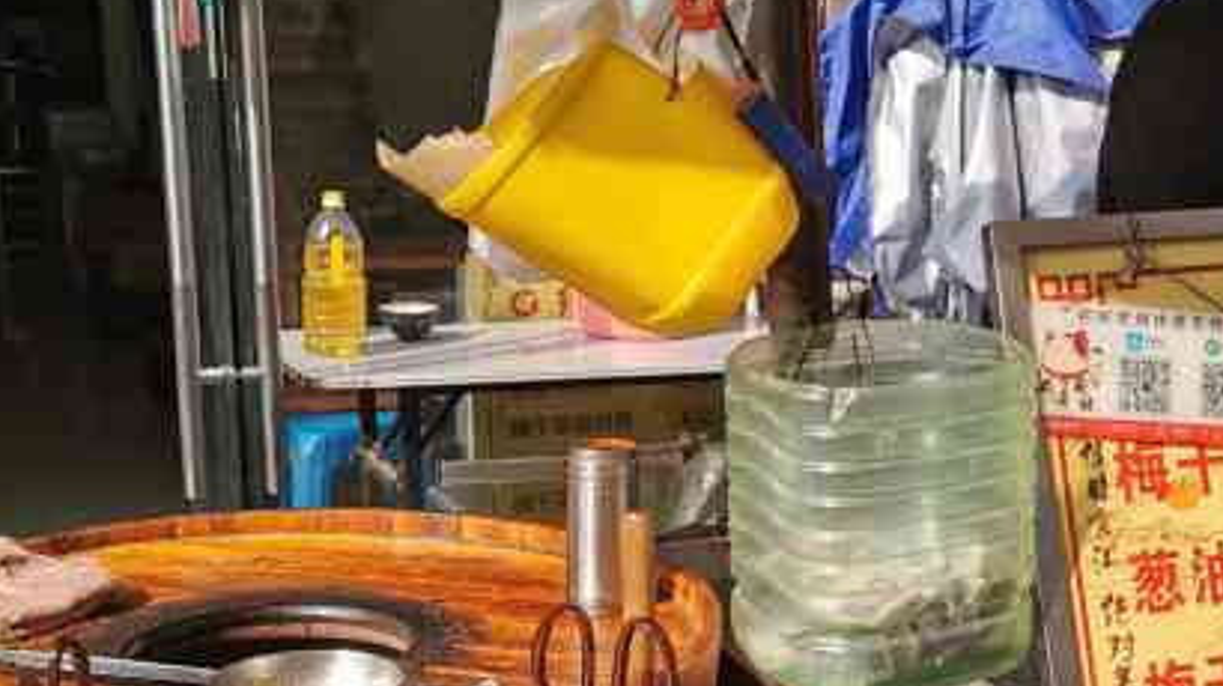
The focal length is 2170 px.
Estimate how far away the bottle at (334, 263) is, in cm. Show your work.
Edges: (333, 187), (333, 360)
Actual span ~ 31.5 cm
Apparent span = 360 - 187 = 173 px
Depth = focal length * actual span / apparent span = 2170 * 31.5 / 173 = 395.1 cm
